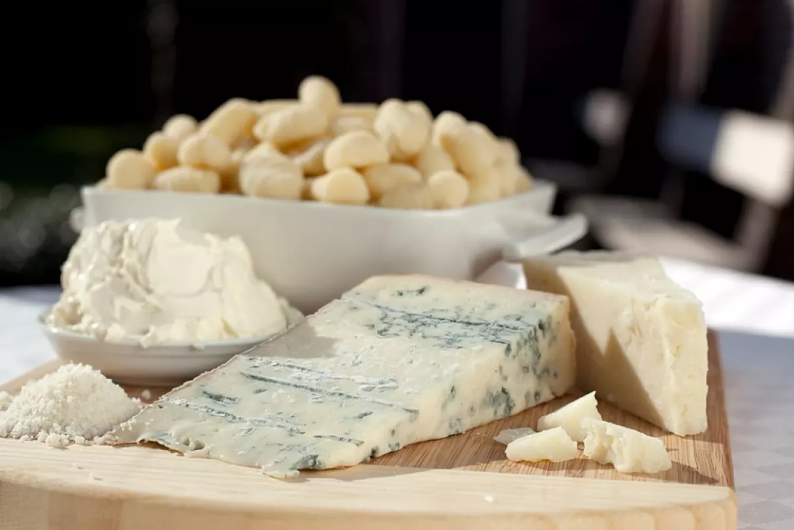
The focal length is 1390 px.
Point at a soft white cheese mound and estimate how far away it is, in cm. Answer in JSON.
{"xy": [163, 285], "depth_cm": 58.3}
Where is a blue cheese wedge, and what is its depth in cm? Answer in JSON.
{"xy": [370, 377], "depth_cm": 53.4}
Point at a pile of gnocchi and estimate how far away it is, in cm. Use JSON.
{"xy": [326, 155], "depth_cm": 64.1}
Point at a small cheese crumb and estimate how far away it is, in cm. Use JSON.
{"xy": [624, 448], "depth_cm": 49.3}
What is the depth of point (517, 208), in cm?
68.1
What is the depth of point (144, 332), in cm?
58.2
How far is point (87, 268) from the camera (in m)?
0.596
